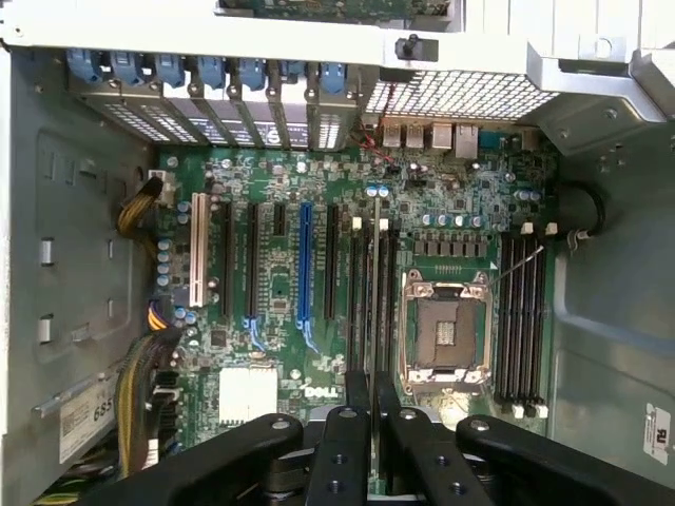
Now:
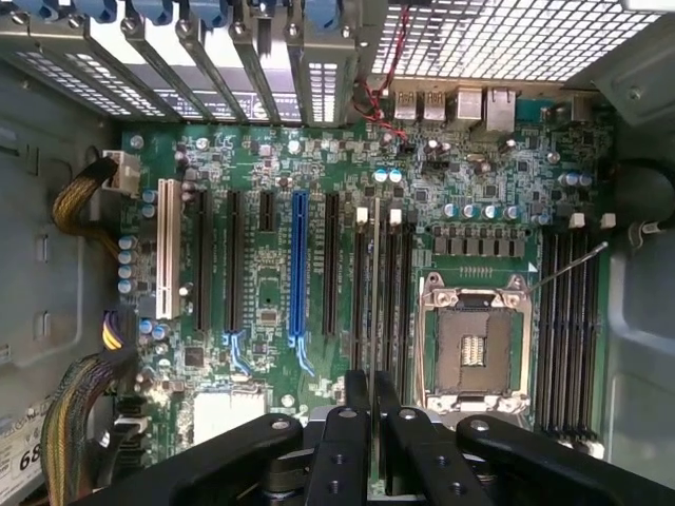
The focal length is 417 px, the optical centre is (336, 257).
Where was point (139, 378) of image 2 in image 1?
[175, 355]
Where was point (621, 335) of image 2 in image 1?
[563, 320]
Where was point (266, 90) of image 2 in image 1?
[284, 127]
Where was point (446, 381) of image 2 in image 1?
[424, 357]
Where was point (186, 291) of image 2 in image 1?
[214, 284]
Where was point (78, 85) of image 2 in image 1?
[139, 122]
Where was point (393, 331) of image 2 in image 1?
[381, 317]
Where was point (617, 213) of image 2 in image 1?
[559, 222]
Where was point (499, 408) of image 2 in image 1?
[466, 379]
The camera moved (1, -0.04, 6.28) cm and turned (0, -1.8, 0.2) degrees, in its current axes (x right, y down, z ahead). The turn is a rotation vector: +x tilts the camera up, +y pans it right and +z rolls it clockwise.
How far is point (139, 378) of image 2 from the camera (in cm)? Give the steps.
In image 1: (175, 355)
Lens distortion: small
Without the rotation = (175, 355) rotated by (0, 1.8, -0.2) degrees = (190, 354)
Shift in x = 190 - 139 = 51 px
Pixels from centre = 190 - 336 = -146 px
Depth = (focal length × move right - pixels from centre × move ahead) / shift = (417 × 1 - (-146) × 6.28) / 51 = (417 - (-916.88)) / 51 = 1333.88 / 51 = 26.2 cm
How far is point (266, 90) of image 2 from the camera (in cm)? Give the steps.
In image 1: (284, 127)
Lens distortion: small
Without the rotation = (284, 127) rotated by (0, 1.8, -0.2) degrees = (297, 128)
Shift in y = 128 - 90 = 38 px
Pixels from centre = 128 - 257 = -129 px
Depth = (focal length × move down - pixels from centre × move ahead) / shift = (417 × (-0.04) - (-129) × 6.28) / 38 = (-16.68 - (-810.12)) / 38 = 793.44 / 38 = 20.9 cm
